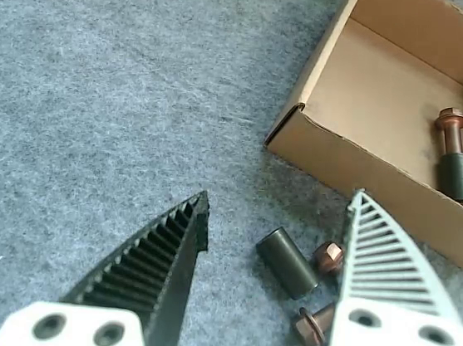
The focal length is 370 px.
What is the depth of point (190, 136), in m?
0.224
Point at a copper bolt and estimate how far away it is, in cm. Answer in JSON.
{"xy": [452, 120], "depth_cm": 26.0}
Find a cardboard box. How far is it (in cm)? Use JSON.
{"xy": [398, 56], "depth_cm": 29.5}
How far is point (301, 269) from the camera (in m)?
0.190
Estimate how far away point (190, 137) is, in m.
0.224
